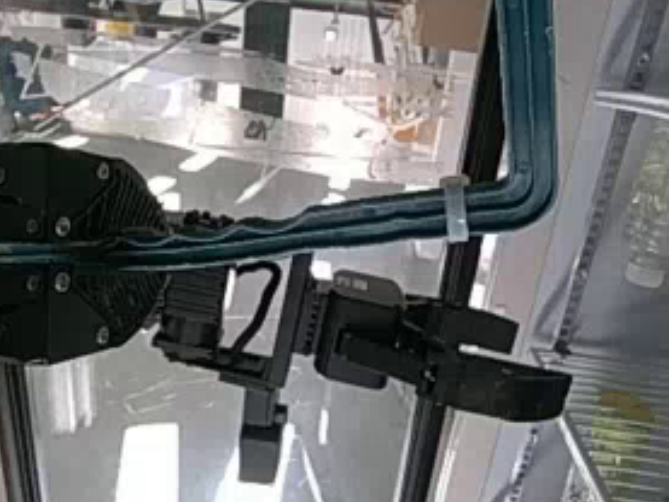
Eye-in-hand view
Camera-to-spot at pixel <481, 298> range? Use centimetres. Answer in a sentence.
The spot at pixel <481, 298> sits about 61.3 cm away.

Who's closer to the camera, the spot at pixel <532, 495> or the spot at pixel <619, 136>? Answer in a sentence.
That would be the spot at pixel <619, 136>.

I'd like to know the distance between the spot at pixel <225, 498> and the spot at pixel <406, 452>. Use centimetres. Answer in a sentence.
My estimate is 27.3 cm.

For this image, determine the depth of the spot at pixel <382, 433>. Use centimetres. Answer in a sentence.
It's about 70.9 cm away.

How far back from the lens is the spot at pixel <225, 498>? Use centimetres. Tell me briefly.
Depth: 75.1 cm.

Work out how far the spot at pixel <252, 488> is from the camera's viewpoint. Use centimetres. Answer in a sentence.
That's 74.5 cm.

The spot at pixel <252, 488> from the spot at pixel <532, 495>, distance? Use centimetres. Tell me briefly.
38.2 cm or so.

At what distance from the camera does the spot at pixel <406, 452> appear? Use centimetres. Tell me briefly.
70.2 cm from the camera.

